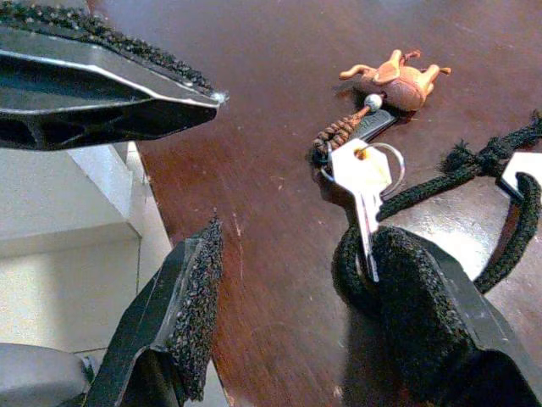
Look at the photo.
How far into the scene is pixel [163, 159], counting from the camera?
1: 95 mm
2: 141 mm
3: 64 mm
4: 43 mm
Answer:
2
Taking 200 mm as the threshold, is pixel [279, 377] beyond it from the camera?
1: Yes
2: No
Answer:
2
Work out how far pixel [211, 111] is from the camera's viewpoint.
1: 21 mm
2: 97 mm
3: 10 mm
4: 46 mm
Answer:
2
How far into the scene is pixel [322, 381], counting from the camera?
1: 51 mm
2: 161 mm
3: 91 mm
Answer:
3
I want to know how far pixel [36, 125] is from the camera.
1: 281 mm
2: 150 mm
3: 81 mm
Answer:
3
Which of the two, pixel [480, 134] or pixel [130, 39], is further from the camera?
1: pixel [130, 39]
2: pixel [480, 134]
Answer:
2
